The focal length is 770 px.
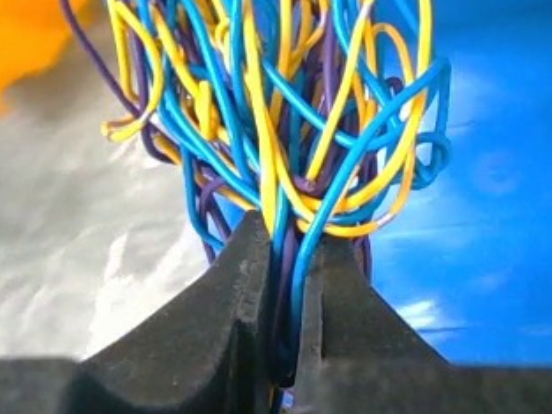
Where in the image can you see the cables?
(270, 74)

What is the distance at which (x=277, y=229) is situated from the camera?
12.4cm

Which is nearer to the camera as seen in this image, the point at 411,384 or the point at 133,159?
the point at 411,384

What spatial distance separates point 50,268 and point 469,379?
0.384 m

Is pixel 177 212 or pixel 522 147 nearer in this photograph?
pixel 522 147

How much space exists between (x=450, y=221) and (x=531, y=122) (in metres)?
0.054

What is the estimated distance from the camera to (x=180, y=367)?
0.078 m

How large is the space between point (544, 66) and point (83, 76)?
22.4 centimetres

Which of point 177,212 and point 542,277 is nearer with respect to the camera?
point 542,277

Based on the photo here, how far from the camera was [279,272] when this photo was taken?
4.41 inches

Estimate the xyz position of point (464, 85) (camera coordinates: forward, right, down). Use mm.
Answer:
(320, 81, -52)

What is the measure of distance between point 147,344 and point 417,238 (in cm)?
25.7

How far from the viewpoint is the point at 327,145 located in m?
0.120

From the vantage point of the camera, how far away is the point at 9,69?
1.193ft

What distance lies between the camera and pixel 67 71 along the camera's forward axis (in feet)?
1.287

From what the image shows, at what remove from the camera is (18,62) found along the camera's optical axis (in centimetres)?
36.5

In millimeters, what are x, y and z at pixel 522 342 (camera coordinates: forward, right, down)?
(314, 102, 55)

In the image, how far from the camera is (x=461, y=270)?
1.061 feet
